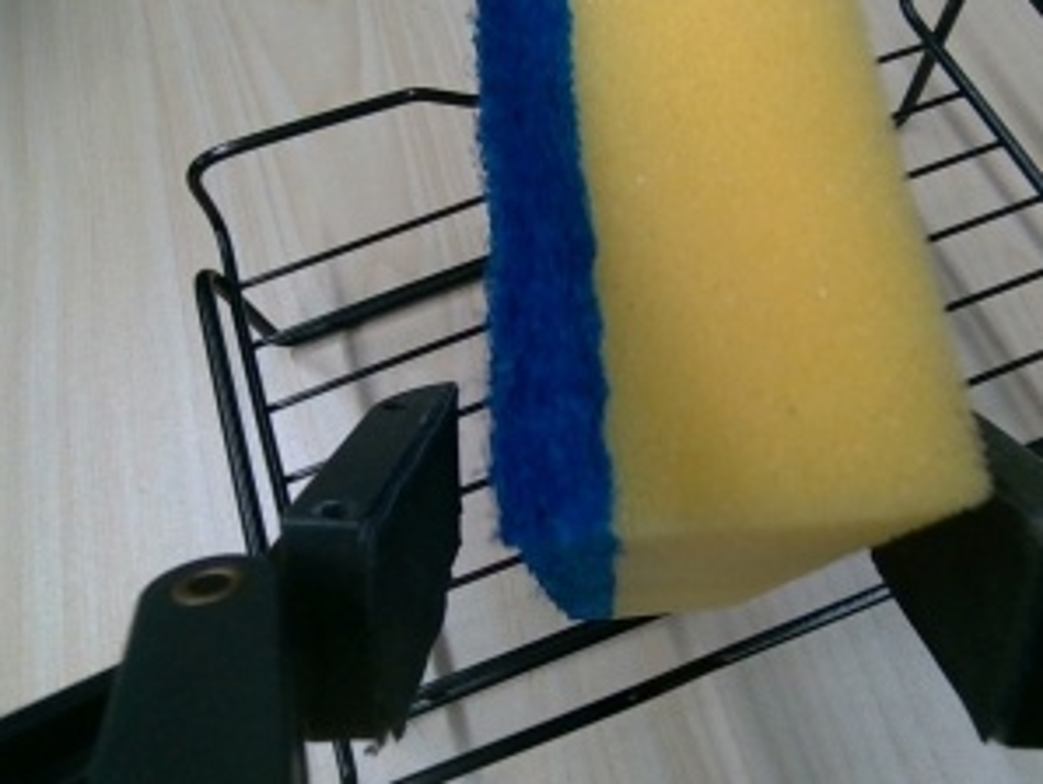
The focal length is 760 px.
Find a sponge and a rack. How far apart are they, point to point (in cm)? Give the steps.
Sponge: at (726, 278), depth ≈ 5.8 cm
Rack: at (337, 330), depth ≈ 21.9 cm
Gap across the image ≈ 8.3 cm
Depth gap = 21.9 - 5.8 = 16.1 cm
Straight-line distance = √(gap across the image² + depth gap²) = √(8.3² + 16.1²) = 18.1 cm
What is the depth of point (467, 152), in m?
0.240
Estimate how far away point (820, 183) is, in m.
0.061
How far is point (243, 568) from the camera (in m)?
0.068
